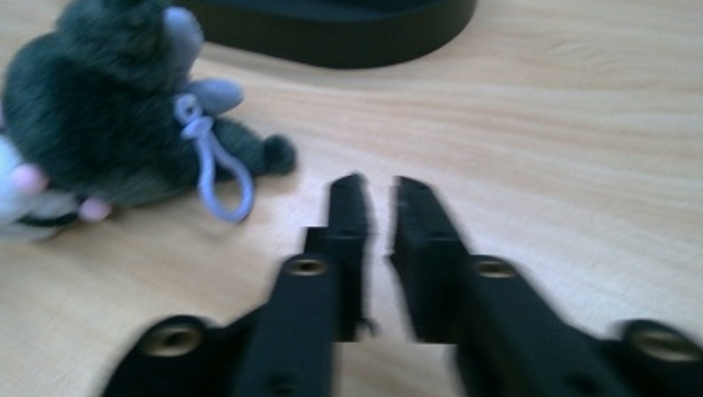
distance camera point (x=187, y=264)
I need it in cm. 15.1 cm
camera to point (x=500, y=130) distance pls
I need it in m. 0.179 m
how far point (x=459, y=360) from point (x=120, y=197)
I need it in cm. 13.1 cm
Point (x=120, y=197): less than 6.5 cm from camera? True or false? False
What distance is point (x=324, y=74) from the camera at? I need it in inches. 8.2 in
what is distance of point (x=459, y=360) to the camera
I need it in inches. 2.9 in
